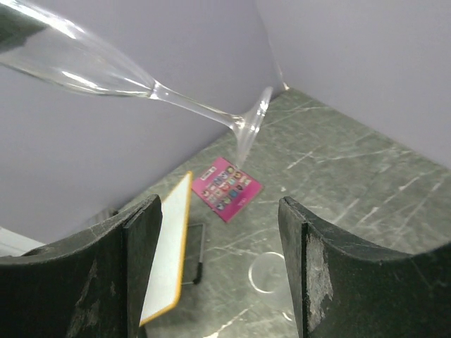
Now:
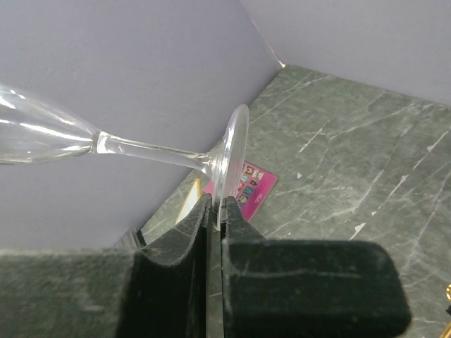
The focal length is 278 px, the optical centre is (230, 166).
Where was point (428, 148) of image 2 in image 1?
[400, 188]
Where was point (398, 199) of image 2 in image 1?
[366, 226]
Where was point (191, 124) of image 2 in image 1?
[191, 121]
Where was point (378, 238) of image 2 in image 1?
hidden
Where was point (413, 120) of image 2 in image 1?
[391, 162]
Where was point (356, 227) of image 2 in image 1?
hidden
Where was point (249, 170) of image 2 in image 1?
[237, 175]
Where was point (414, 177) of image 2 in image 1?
[384, 209]
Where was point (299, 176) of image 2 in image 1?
[283, 189]
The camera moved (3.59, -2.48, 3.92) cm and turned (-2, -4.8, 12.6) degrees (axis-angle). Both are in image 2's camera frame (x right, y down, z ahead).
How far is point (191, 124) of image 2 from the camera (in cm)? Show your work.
In image 1: (191, 121)
Lens distortion: small
With the camera's turn undone = (191, 121) rotated by (2, 4.8, -12.6) degrees = (204, 119)
Parallax in x = 204 − 191 = 13 px
Pixels from centre = 204 − 230 = -26 px
Depth = (focal length × move right − pixels from centre × move ahead) / parallax = (278 × 3.59 − (-26) × 3.92) / 13 = (998.02 − (-101.92)) / 13 = 1099.94 / 13 = 84.6 cm
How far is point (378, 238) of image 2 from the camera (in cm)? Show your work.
In image 1: hidden, so can't triangulate
Depth ≈ 47.2 cm
